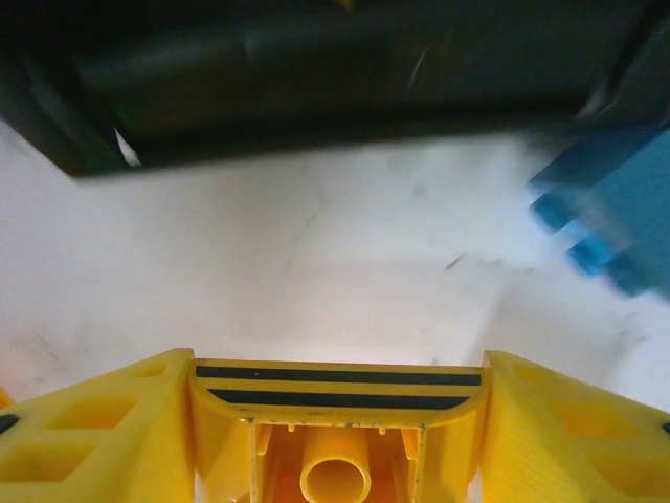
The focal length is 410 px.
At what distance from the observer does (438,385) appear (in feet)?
0.272

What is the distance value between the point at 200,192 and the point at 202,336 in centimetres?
4.4

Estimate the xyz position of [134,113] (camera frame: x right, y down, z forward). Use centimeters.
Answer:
(-3.7, -2.5, 7.5)

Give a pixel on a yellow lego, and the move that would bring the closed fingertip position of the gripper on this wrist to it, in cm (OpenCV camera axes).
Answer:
(335, 461), offset (-0.1, 1.2, -1.4)

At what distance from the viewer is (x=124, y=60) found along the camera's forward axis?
0.221 feet

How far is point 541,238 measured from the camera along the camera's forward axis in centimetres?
11.2

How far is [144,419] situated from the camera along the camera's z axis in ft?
0.218

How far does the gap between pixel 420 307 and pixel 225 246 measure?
0.194ft

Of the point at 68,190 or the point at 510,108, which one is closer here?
the point at 510,108

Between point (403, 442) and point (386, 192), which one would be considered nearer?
point (403, 442)

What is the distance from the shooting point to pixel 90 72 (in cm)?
6.7

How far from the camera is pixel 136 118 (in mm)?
75

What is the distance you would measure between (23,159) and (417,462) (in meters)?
0.131

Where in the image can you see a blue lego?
(617, 221)

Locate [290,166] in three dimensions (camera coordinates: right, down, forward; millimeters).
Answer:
(-12, -23, 113)

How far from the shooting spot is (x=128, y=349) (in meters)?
0.128

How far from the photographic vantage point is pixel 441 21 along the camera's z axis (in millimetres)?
63

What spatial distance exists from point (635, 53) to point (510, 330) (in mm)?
76

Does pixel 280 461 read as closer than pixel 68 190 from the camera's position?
Yes
